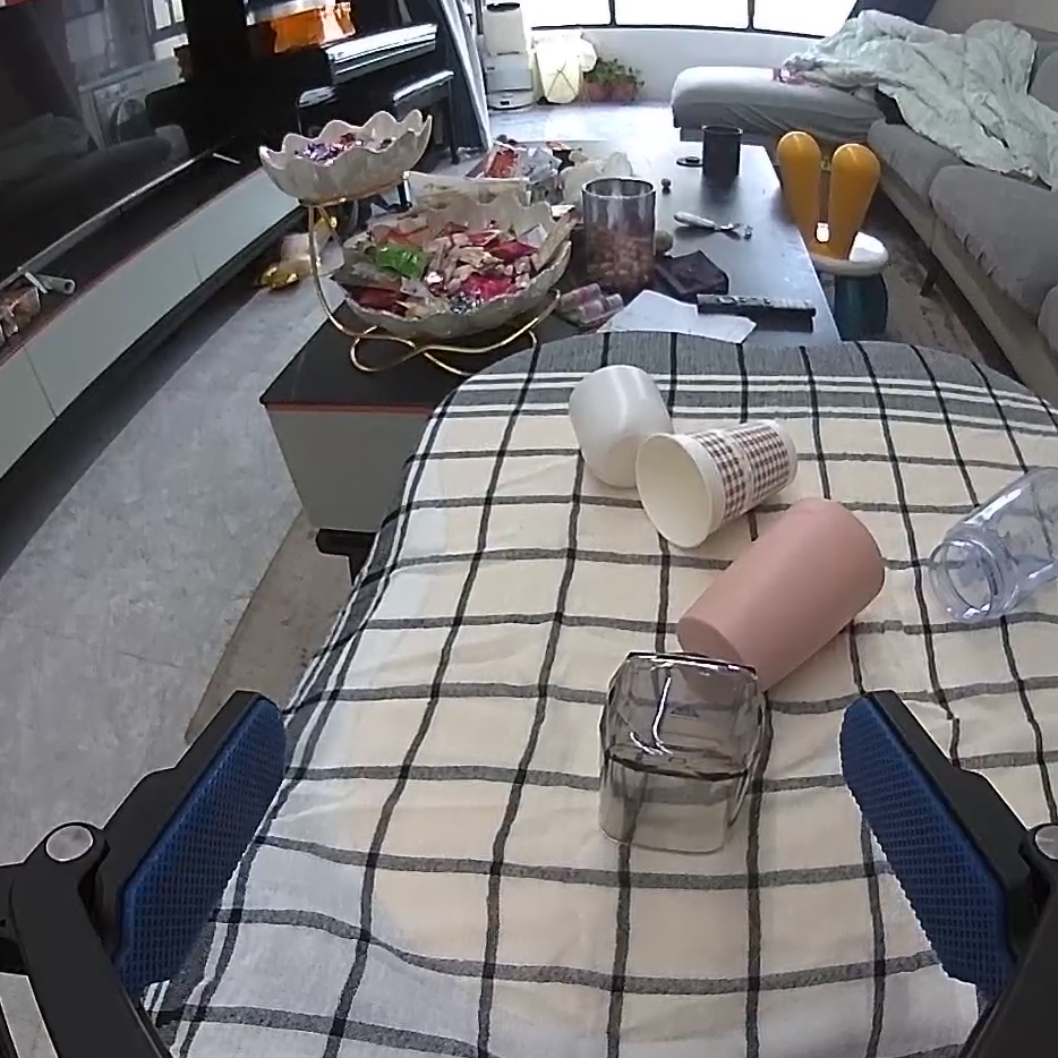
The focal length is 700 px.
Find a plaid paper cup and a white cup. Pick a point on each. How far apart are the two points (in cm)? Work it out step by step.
Plaid paper cup: pixel (714, 477), depth ≈ 40.8 cm
White cup: pixel (617, 420), depth ≈ 45.6 cm
Offset in the image plane ≈ 6.6 cm
Depth offset = 45.6 - 40.8 = 4.8 cm
Distance = sqrt(offset in the image plane^2 + depth offset^2) = sqrt(6.6^2 + 4.8^2) = 8.2 cm
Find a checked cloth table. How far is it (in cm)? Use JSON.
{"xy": [527, 958], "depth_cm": 26.3}
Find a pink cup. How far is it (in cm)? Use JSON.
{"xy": [782, 593], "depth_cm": 34.1}
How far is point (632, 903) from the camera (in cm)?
28.1
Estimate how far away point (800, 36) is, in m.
3.763
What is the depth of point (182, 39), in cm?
176.7
